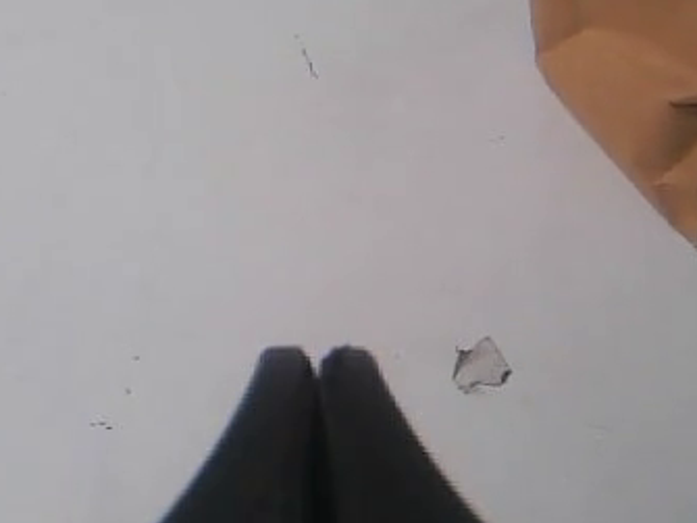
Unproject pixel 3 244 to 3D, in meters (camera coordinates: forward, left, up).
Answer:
(0.476, 0.162, 0.008)

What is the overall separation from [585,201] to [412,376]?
11.4cm

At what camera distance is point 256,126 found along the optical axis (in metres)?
0.51

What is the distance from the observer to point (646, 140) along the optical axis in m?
0.41

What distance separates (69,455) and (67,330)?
6.3 centimetres

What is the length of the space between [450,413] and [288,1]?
11.67 inches

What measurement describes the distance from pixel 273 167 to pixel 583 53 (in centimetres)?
15.2

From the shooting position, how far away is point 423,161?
0.47m

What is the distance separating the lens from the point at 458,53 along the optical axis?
0.53 metres

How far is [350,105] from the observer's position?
509 millimetres

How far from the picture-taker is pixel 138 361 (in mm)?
417

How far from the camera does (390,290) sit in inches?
16.68

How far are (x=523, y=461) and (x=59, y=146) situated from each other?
0.951ft

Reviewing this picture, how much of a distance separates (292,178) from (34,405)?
153mm

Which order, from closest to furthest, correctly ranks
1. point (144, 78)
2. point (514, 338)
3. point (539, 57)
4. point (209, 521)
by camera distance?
1. point (209, 521)
2. point (514, 338)
3. point (539, 57)
4. point (144, 78)

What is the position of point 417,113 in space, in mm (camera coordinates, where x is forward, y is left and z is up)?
(497, -34, 72)

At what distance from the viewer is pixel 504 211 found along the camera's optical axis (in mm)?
445

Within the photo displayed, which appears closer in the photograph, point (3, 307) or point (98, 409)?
point (98, 409)

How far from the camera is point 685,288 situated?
404mm

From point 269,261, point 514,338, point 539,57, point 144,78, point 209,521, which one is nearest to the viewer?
point 209,521

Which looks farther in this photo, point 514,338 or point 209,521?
point 514,338

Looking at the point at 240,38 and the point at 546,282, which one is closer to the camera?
the point at 546,282

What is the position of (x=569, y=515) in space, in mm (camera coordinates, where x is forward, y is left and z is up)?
(348, -71, -81)
